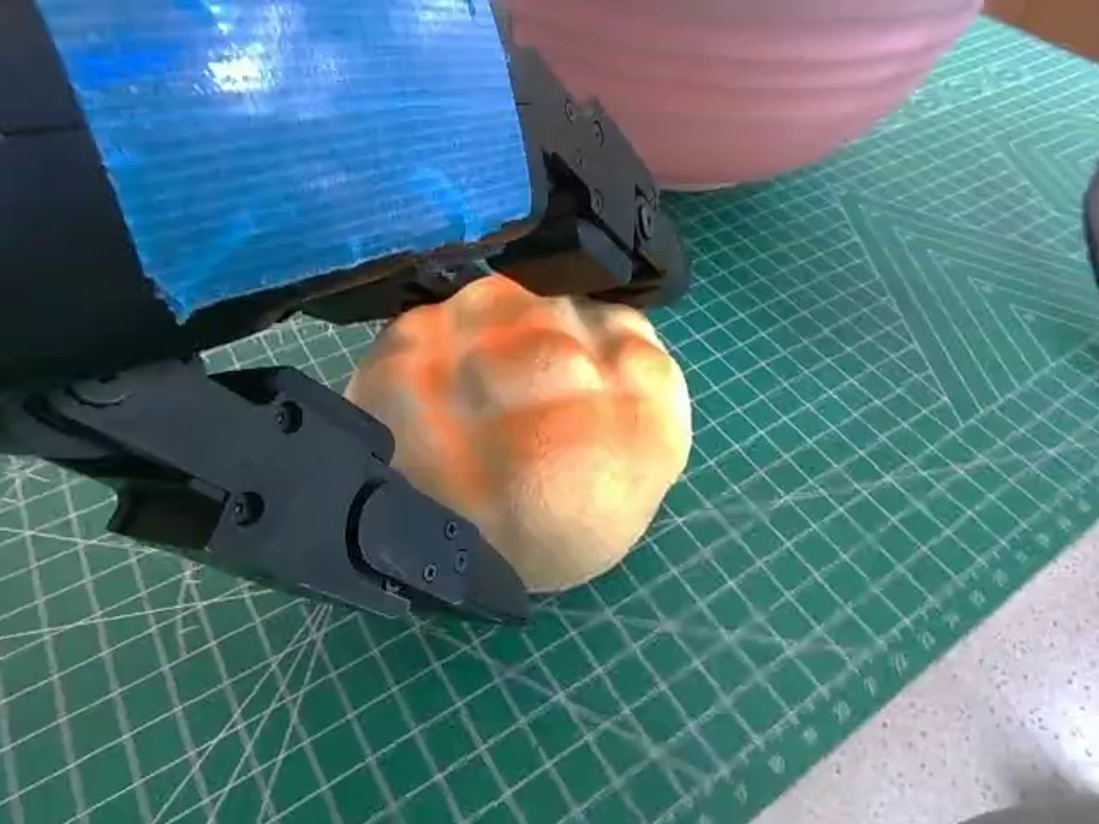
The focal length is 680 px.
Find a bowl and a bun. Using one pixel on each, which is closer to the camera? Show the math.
Bowl: pixel (740, 86), depth: about 18.2 cm
Bun: pixel (526, 419), depth: about 12.5 cm
Comparison: 12.5 < 18.2
Closer to the camera: bun
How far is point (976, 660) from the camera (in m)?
0.15
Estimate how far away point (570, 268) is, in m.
0.12
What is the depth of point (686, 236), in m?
0.24
